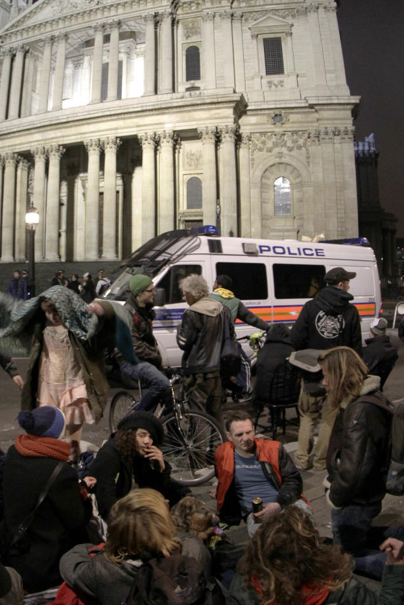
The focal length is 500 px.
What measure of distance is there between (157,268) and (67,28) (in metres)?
32.6

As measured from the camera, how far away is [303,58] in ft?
107

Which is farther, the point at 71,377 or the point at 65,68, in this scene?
the point at 65,68

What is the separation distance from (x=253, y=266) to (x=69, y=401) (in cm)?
768

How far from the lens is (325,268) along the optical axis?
41.9 ft

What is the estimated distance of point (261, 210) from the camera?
104 feet

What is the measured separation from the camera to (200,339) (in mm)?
5329

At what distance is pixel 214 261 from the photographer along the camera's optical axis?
423 inches

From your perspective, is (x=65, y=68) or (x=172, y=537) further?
(x=65, y=68)

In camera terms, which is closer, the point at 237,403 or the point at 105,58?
the point at 237,403

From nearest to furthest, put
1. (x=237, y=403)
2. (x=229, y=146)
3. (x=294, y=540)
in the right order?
1. (x=294, y=540)
2. (x=237, y=403)
3. (x=229, y=146)

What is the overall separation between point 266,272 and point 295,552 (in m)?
9.47

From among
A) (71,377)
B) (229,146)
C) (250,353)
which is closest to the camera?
(71,377)

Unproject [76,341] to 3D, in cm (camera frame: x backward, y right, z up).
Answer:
(-415, -107, -33)

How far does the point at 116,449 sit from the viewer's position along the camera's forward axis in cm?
365

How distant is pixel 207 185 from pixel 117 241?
322 inches

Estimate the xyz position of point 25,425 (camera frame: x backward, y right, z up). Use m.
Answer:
(-2.90, -1.05, -0.73)

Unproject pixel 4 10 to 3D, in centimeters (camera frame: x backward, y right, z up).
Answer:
(-4351, -1828, 2716)

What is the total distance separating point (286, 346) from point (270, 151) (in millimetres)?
28106

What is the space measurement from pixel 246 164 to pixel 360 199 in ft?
74.9

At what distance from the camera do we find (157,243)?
11756 millimetres

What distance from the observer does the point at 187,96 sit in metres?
30.5

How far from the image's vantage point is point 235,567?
307 cm
